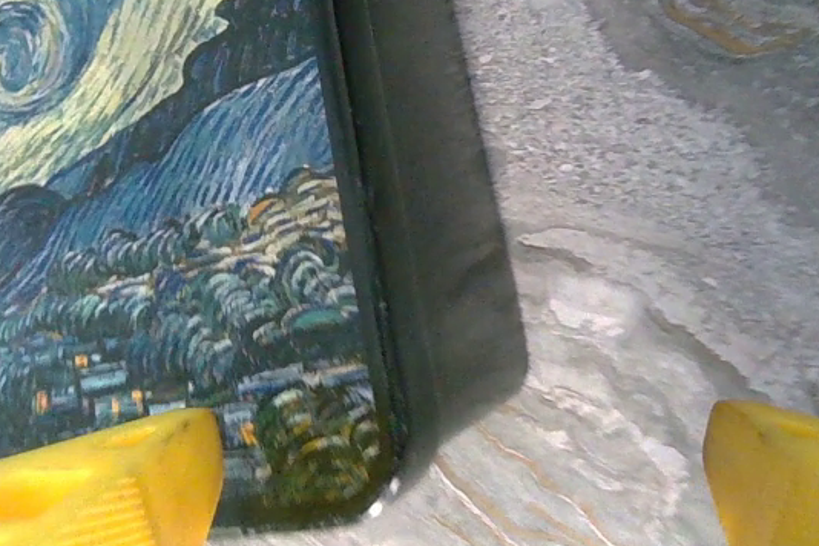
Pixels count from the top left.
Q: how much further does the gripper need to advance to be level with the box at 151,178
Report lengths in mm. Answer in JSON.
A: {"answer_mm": 32}
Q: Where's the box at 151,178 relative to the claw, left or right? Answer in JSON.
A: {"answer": "left"}
